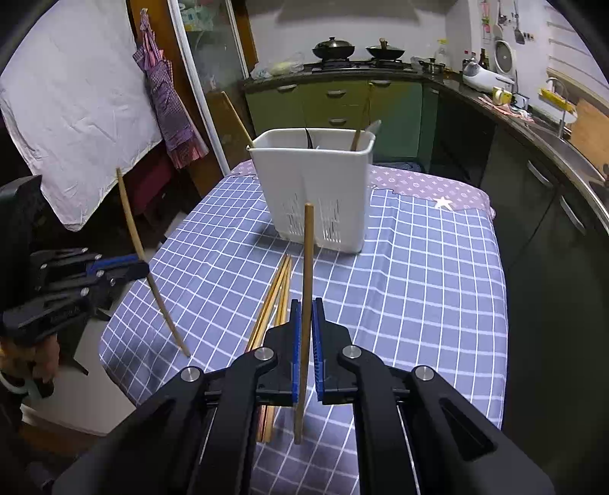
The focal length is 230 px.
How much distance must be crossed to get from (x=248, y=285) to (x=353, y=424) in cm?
22.7

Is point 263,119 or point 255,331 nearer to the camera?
point 255,331

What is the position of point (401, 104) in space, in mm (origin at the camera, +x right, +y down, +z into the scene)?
(710, -1054, 1323)

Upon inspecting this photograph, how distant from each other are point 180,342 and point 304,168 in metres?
0.25

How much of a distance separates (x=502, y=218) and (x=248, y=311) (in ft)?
3.12

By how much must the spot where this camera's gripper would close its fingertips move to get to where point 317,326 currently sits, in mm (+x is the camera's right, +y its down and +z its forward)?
(6, -3, -29)

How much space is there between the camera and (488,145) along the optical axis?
67.0 cm

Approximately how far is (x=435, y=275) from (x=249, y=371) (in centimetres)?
29.1

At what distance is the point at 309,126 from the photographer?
1.59m

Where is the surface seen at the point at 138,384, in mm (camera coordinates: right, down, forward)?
(-234, 189, 232)

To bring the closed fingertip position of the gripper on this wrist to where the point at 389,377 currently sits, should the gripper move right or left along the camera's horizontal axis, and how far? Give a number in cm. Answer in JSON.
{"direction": "right", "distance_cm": 2.7}

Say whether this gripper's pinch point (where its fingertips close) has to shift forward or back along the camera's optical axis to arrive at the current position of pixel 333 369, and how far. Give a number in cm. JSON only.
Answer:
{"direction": "back", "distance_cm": 5.3}

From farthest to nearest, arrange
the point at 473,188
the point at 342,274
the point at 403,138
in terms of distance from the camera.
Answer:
the point at 403,138, the point at 473,188, the point at 342,274

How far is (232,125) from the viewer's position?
1.33 meters

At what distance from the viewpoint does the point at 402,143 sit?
5.217ft

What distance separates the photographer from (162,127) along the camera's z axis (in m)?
1.01

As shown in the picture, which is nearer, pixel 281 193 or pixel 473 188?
pixel 281 193

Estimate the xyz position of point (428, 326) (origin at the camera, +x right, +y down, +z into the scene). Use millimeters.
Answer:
(151, 89, 241)

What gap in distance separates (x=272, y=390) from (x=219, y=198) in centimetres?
47.9

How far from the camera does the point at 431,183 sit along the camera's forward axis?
41.3 cm

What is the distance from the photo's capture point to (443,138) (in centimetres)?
110.1

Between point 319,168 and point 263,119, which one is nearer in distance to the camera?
point 319,168

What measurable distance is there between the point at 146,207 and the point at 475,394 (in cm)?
160.3

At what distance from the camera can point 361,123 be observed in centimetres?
146.3

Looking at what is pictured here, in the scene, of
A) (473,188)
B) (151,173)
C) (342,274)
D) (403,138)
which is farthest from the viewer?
(403,138)

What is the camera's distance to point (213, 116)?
1.10 m

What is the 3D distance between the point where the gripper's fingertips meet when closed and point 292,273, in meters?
0.20
